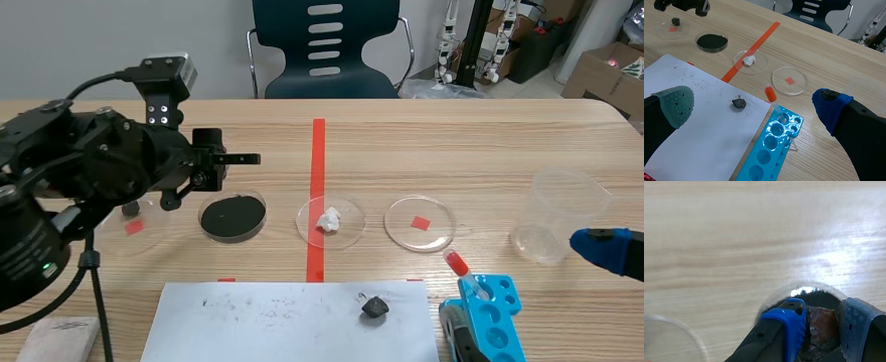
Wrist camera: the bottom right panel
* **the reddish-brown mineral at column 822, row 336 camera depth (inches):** 6
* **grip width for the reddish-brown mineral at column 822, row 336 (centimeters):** 2
